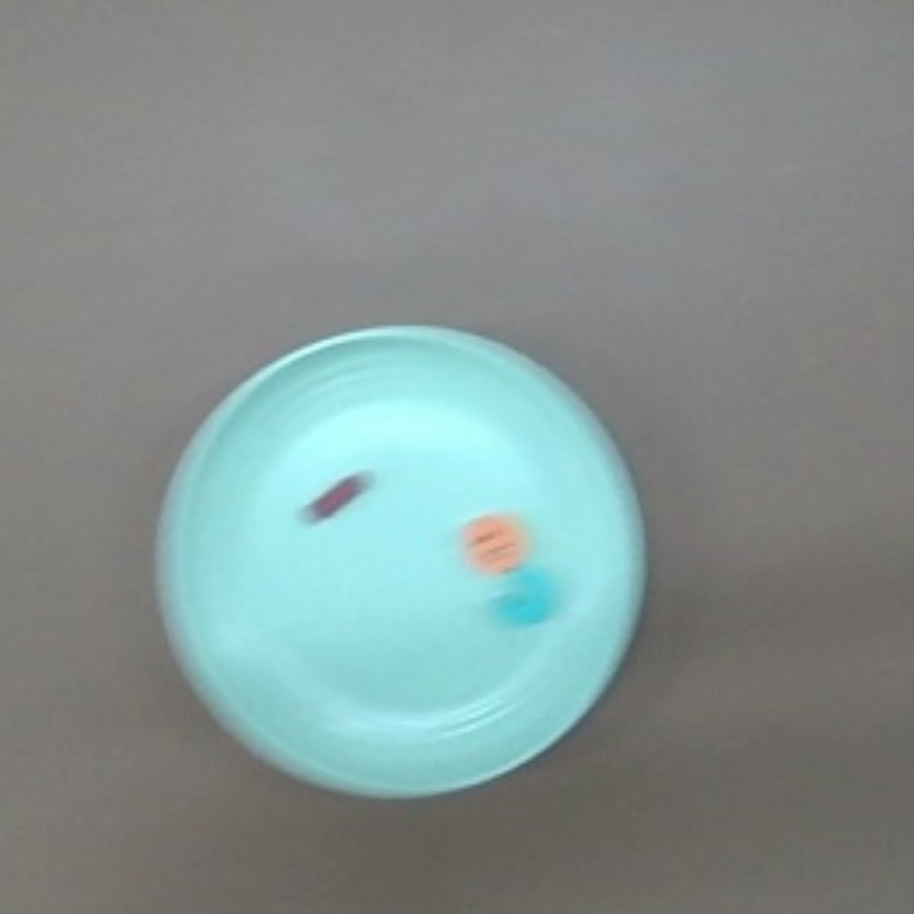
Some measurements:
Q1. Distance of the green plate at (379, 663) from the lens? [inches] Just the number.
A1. 23.2

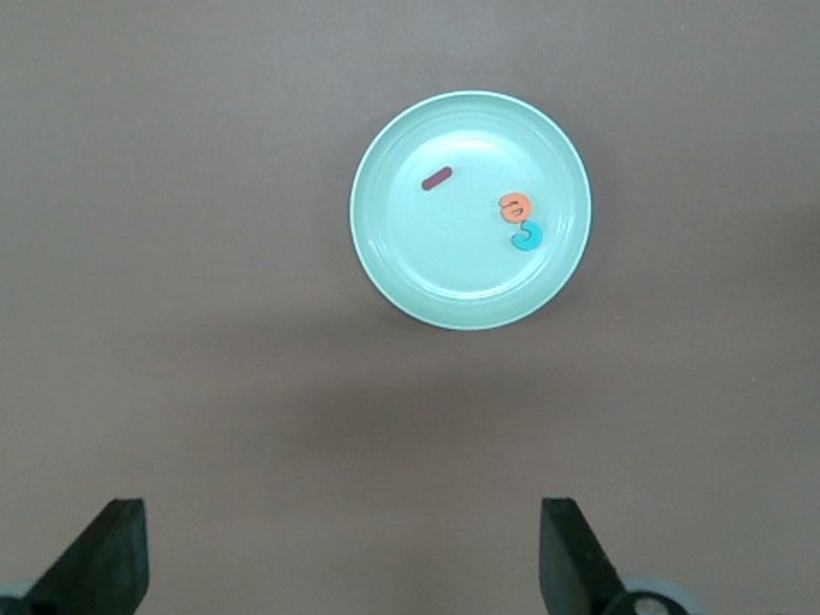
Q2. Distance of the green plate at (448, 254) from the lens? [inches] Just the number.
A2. 22.5

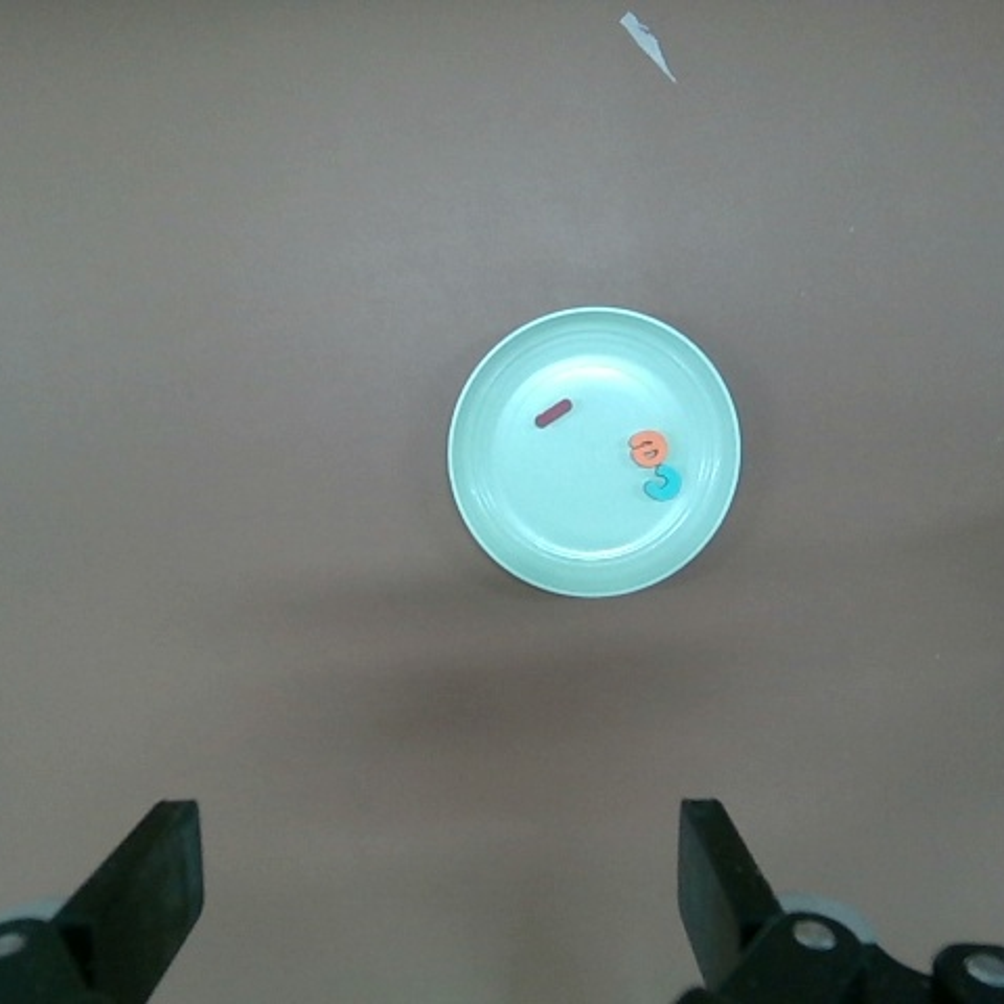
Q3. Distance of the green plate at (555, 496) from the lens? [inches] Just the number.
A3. 22.5

